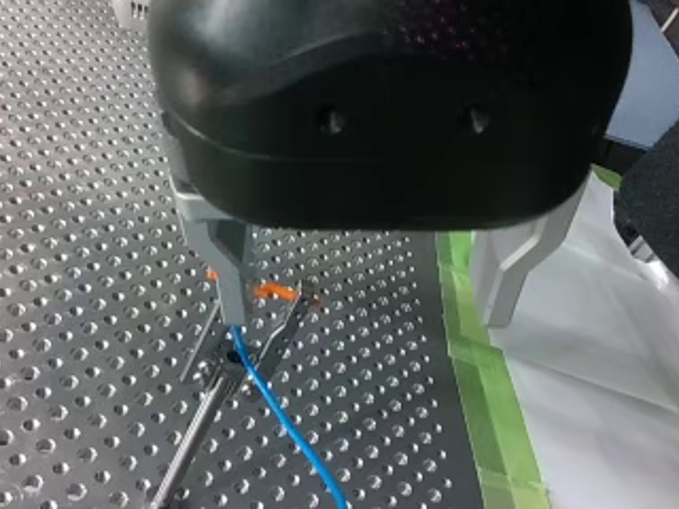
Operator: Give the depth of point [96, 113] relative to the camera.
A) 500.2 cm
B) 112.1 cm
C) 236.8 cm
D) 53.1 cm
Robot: D
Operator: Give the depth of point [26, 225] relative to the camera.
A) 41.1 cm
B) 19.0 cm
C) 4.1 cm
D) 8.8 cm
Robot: A
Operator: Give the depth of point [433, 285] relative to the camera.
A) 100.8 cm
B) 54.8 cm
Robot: B
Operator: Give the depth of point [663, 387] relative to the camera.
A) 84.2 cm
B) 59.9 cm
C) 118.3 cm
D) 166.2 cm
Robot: B
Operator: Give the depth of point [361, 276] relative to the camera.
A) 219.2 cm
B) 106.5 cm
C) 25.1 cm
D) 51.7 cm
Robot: D
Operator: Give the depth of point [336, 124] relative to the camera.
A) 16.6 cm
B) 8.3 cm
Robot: B
